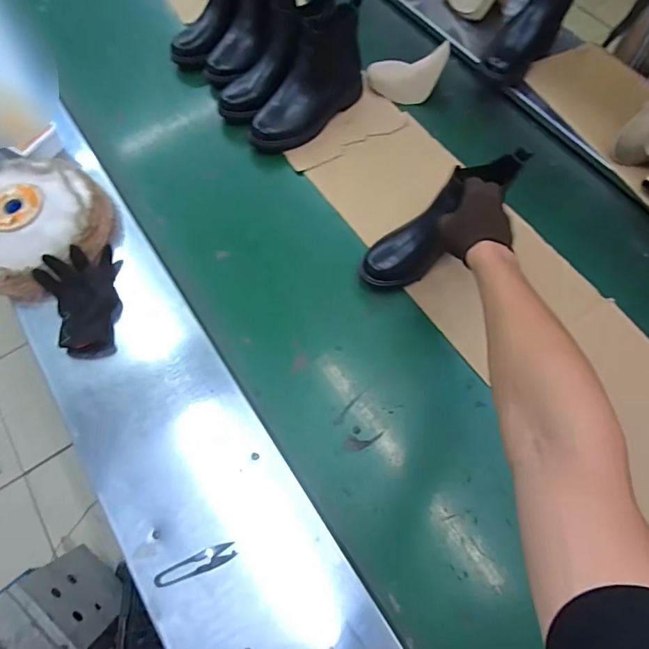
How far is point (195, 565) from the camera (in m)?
0.557
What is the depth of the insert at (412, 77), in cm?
86.4
